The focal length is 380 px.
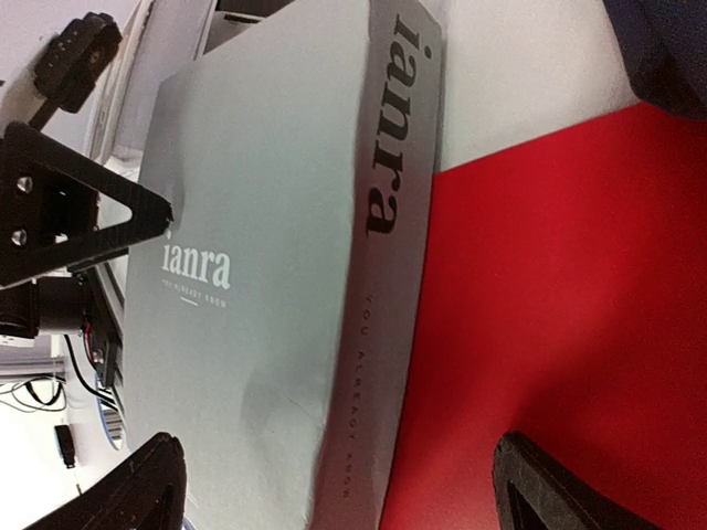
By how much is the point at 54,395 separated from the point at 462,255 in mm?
746

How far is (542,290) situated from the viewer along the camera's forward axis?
0.087 meters

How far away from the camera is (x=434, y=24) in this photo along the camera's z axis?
110 millimetres

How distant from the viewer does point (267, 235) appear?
0.340 ft

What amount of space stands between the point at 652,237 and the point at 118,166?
245mm

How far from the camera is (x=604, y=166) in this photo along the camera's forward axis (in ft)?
0.256

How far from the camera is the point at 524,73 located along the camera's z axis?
0.323ft

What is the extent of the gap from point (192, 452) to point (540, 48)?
18.7 cm

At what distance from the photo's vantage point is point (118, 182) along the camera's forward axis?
130 millimetres

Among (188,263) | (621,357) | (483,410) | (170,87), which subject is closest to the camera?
(621,357)

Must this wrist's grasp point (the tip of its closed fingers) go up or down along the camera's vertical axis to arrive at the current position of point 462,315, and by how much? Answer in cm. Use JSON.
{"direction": "up", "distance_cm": 3.7}

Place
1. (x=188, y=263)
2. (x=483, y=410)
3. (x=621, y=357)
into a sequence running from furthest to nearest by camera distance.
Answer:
(x=188, y=263), (x=483, y=410), (x=621, y=357)

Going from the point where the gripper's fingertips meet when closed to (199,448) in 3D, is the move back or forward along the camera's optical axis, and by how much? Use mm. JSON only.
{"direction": "forward", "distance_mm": 30}

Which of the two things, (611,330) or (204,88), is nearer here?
(611,330)

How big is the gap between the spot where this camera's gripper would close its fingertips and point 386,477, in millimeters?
28

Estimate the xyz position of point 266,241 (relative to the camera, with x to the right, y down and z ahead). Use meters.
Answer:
(-0.022, -0.007, 0.104)

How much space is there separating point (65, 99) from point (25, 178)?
7.0 centimetres

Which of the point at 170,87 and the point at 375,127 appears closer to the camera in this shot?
the point at 375,127

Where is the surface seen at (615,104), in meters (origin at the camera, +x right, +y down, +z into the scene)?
(0.074, -0.044, 0.080)

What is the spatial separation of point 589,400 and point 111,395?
0.401 meters

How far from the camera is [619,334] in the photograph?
0.246 feet

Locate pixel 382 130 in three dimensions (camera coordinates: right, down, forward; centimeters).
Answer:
(1.0, -3.5, 9.4)

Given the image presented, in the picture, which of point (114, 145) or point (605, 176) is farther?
point (114, 145)

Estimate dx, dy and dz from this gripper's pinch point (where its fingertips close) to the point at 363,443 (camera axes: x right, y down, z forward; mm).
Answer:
(3, -1, 6)

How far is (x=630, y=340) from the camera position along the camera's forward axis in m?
0.073

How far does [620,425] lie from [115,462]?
0.471 m

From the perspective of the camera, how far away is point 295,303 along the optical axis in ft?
0.312
